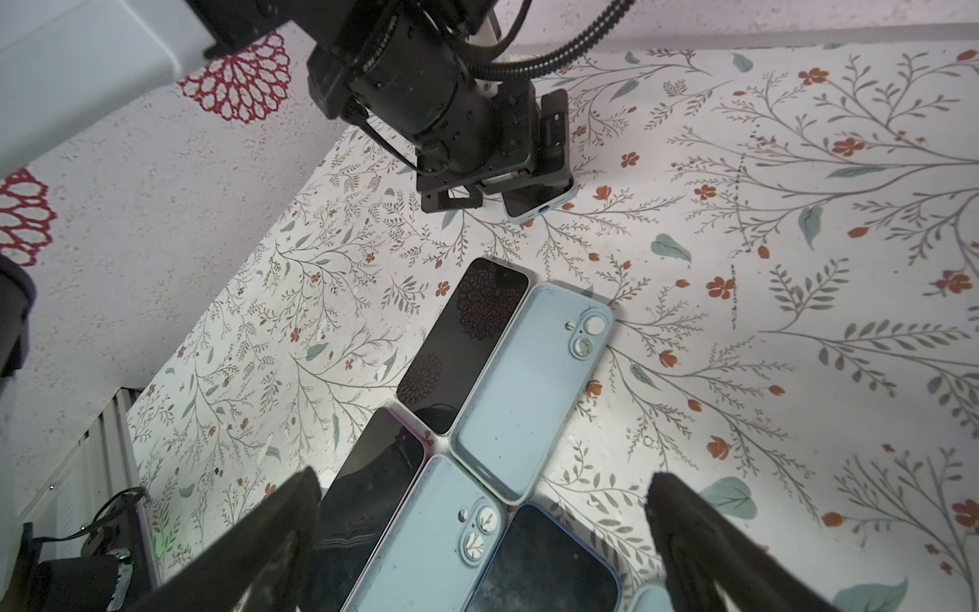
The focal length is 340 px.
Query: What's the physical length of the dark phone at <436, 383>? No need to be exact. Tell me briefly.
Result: It comes to about 145 millimetres.
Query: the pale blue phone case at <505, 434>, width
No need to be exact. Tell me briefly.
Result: The pale blue phone case at <505, 434>: about 75 millimetres.
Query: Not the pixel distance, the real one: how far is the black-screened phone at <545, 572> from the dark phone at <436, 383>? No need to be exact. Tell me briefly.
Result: 149 millimetres or so.
